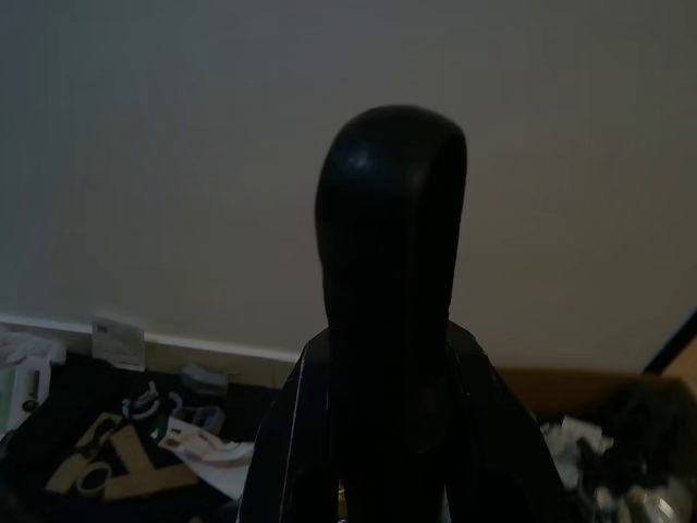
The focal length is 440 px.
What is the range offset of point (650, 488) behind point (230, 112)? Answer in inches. 4.3
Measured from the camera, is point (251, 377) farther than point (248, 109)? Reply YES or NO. YES.
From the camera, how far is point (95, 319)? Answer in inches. 28.4
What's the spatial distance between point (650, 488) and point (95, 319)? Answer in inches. 33.7
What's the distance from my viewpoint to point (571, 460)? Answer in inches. 24.2
